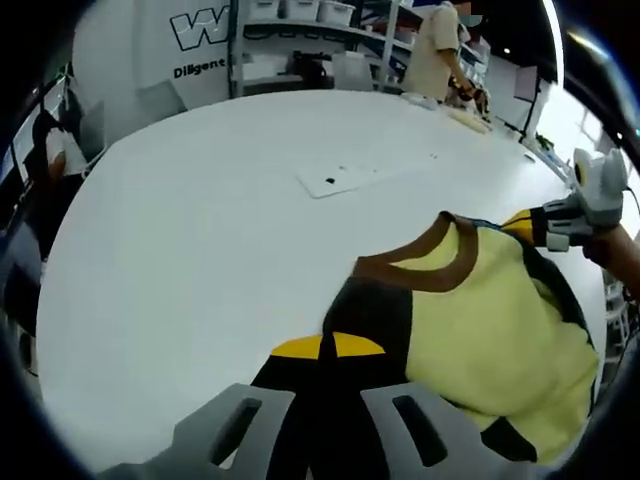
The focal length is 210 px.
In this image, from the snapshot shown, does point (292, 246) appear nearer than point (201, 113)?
Yes

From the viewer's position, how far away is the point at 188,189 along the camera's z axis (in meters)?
0.208

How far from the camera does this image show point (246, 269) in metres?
0.149

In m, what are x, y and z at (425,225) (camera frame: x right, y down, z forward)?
(0.102, -0.014, 0.197)

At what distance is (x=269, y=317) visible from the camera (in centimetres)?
12.7

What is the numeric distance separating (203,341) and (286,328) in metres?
0.057

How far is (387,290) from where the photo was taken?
0.128 m

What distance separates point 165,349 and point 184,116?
2.081 feet

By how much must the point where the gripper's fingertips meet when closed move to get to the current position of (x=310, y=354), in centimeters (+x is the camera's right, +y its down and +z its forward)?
(-0.4, 0.0, -4.1)

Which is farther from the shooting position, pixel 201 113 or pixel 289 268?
pixel 201 113

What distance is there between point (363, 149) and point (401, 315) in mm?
258

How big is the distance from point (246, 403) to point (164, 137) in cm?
52.6

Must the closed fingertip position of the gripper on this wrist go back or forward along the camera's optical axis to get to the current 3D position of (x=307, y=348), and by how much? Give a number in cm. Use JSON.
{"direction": "back", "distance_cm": 3.6}

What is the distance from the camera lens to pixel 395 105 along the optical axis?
2.019 feet

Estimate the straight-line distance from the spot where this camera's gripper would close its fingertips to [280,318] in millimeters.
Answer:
26

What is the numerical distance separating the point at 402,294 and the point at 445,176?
0.798ft

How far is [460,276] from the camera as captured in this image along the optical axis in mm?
144

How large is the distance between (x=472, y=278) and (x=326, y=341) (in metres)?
0.132

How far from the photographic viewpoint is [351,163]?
0.864 ft

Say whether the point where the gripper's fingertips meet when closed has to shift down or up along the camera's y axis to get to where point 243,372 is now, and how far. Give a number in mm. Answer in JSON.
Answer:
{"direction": "down", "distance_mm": 28}

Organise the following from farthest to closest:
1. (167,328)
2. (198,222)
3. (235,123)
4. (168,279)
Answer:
(235,123) → (198,222) → (168,279) → (167,328)

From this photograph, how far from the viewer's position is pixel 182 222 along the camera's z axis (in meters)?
0.174

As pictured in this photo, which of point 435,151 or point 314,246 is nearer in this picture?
point 314,246

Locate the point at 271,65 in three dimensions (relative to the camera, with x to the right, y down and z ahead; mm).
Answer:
(-432, -1414, 1249)

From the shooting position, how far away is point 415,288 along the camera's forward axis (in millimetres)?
131

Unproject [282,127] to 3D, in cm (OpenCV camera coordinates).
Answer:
(-7.6, -20.3, 34.0)

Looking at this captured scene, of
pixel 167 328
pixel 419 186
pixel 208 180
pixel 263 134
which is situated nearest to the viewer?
pixel 167 328
